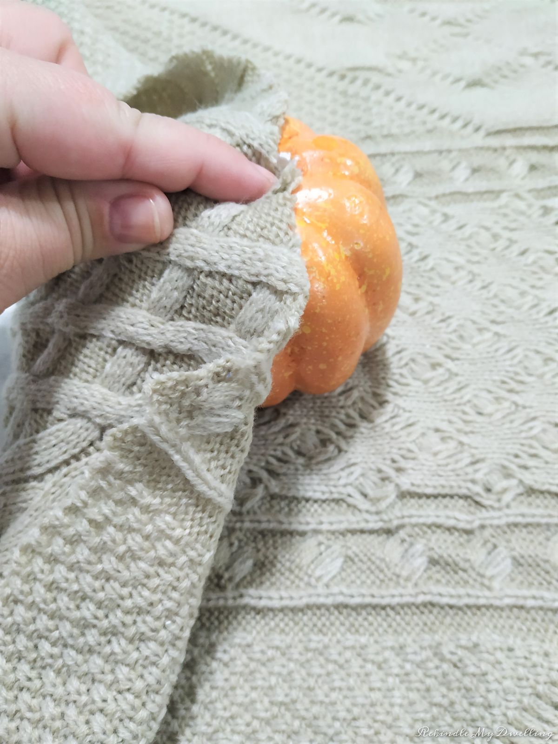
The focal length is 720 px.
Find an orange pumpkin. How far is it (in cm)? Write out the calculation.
Position in the image: (337, 263)
Opposite edges: (328, 390), (342, 138)
Size in pixels = √((342 - 328)² + (390 - 138)²) = 252 px
Real size ≈ 6.8 cm
Distance from the camera = focal length × real size / size in pixels = 720 × 6.8 / 252 = 19.4 cm
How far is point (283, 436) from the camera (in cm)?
22.2
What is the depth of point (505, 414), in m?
0.23
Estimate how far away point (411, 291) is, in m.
0.25
